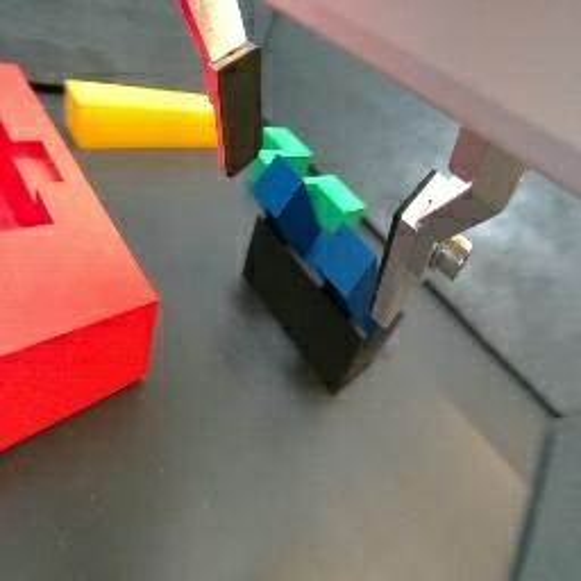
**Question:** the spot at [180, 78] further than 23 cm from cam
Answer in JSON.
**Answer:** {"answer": true}

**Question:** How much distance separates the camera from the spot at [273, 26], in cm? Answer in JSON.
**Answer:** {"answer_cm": 63.9}

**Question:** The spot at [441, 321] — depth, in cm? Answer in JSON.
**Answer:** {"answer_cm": 41.6}

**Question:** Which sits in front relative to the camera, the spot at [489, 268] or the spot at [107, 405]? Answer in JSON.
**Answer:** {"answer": "spot at [107, 405]"}

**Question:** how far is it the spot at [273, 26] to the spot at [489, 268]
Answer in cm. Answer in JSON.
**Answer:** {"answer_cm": 48.1}

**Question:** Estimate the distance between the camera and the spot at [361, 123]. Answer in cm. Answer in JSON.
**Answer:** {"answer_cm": 53.7}

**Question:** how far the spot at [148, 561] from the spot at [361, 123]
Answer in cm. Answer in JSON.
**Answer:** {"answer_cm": 50.4}

